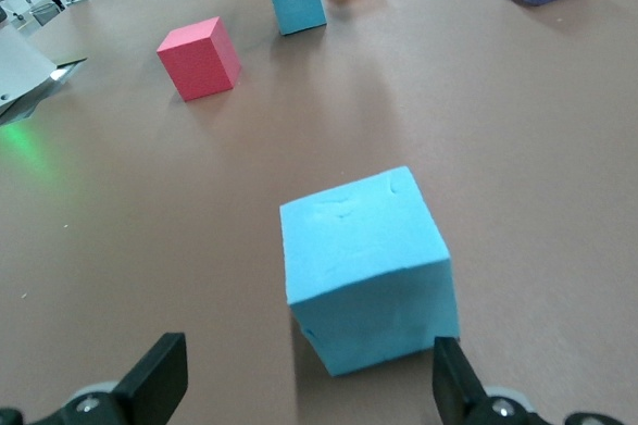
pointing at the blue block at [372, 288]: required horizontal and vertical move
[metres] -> 0.022m right, 0.023m up
